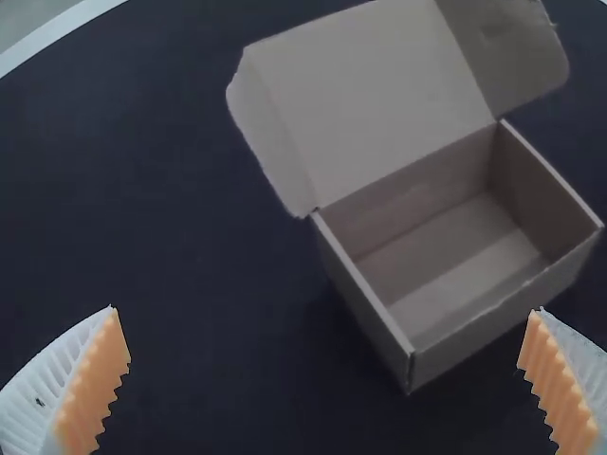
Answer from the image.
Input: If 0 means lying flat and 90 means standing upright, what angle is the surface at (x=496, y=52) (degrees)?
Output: 73°.
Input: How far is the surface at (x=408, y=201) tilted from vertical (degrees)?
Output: 1°.
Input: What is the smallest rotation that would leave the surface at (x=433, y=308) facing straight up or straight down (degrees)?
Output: 0°.
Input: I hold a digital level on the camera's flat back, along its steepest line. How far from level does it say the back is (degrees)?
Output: 35°.
